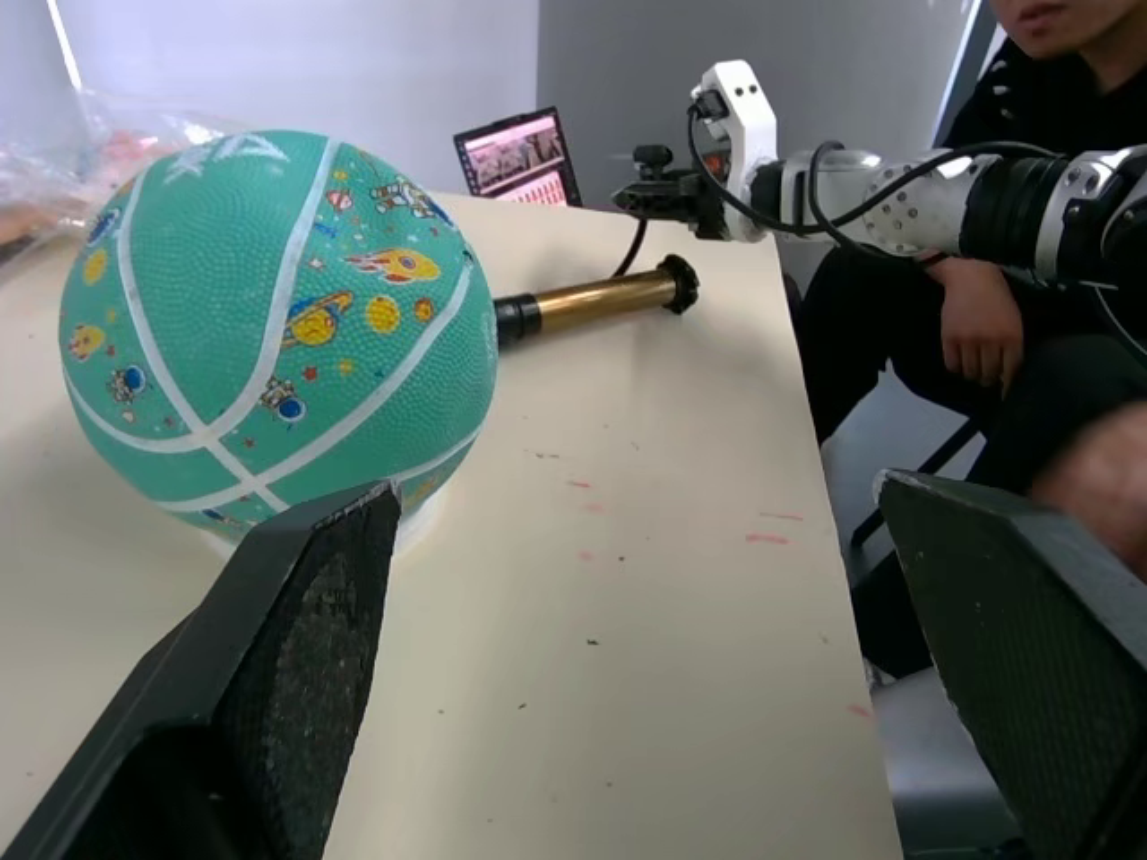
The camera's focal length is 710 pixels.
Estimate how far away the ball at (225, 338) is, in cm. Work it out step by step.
Actual size ≈ 13.7 cm
Endpoints: (64, 363), (489, 298)
Size in the image = sqrt((489 - 64)^2 + (363 - 298)^2) = 430 px
Depth = focal length * actual size / size in the image = 710 * 13.7 / 430 = 22.6 cm
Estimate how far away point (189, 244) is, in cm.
20.9
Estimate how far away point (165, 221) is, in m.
0.213
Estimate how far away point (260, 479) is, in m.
0.213
